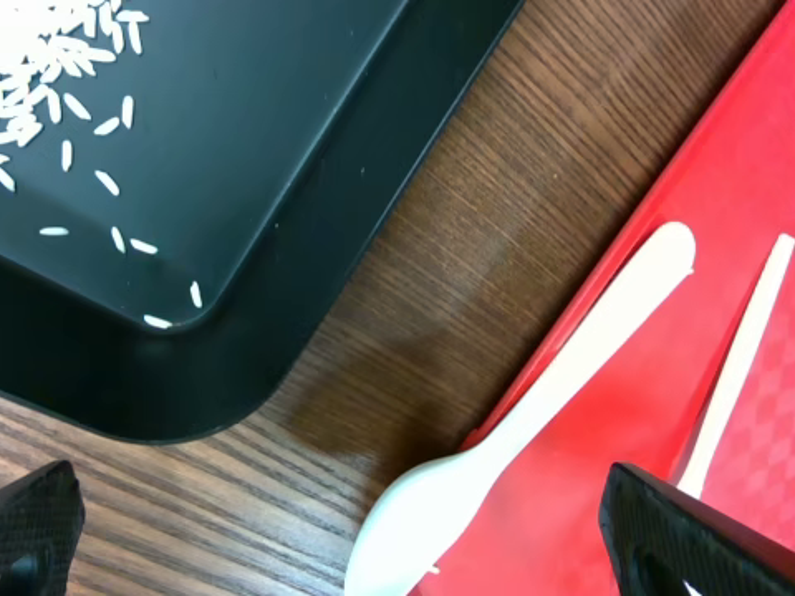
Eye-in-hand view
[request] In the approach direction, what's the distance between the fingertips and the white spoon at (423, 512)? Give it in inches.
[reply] 1.4 inches
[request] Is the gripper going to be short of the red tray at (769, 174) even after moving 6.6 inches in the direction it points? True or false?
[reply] False
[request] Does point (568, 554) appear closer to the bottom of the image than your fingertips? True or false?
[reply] True
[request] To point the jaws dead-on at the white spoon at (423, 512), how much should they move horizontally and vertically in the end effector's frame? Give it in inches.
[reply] Right: 0.9 inches / down: 1.8 inches
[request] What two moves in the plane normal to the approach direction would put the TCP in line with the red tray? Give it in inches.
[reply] Right: 5.9 inches / up: 1.1 inches
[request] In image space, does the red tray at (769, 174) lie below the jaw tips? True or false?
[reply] False
